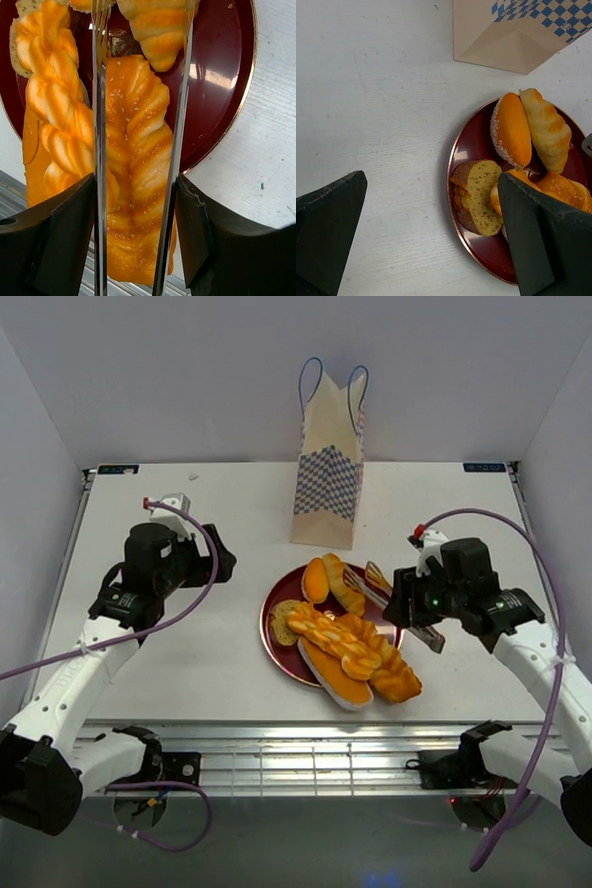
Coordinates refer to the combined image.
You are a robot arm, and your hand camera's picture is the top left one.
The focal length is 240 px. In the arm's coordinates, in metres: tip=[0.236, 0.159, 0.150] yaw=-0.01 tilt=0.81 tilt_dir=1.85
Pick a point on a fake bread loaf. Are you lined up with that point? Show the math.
Fake bread loaf: at (137, 155)
Spot straight below the gripper: (164, 159)
Gap right in the image ≈ -0.026 m
Gap up in the image ≈ 0.003 m
Image right, in the arm's axes = (cos(yaw), sin(yaw)) = (cos(-0.01), sin(-0.01)) = (1.000, -0.010)
Image up, in the arm's axes = (-sin(yaw), cos(yaw)) = (0.010, 1.000)
Move = gap right · image right + gap up · image up = -0.026 · (1.000, -0.010) + 0.003 · (0.010, 1.000) = (-0.026, 0.003) m
Goal = tip + move = (0.236, 0.159) + (-0.026, 0.003) = (0.210, 0.162) m
Length of the move = √((-0.026)² + 0.003²) = 0.026 m
Lined up (within 0.02 m)? 0.026 ≥ 0.02, so no
